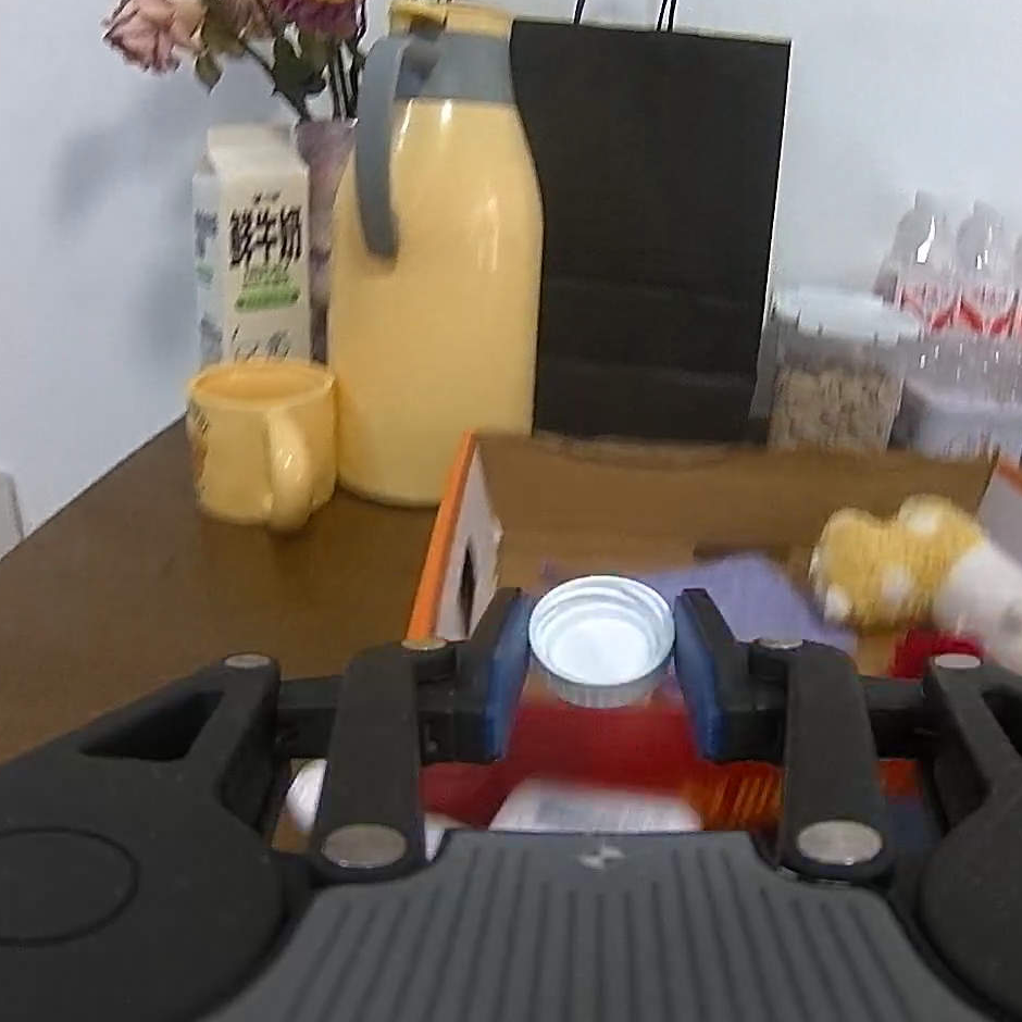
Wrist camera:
Operator: Of the white bottle cap at x=602, y=640 and the milk carton at x=252, y=260, which one is farther from the camera?
Robot: In this photo, of the milk carton at x=252, y=260 and the white bottle cap at x=602, y=640, the more distant one is the milk carton.
Operator: For a 300 millimetres opening, is the yellow jug at x=437, y=336 narrow enough? (Y/N)
Robot: Y
Operator: Nearer to camera: the red cardboard box at x=720, y=505, or the black paper bag at x=655, y=227?
Robot: Of the red cardboard box at x=720, y=505 and the black paper bag at x=655, y=227, the lower depth value goes to the red cardboard box.
Operator: Find the distance between the yellow mug at x=263, y=439 and the camera.
Robot: The yellow mug at x=263, y=439 lies at roughly 437 millimetres from the camera.
Operator: If I'm looking through this camera, how far away is the yellow jug at x=437, y=336?
Robot: Measured from the camera, the yellow jug at x=437, y=336 is 480 millimetres away.
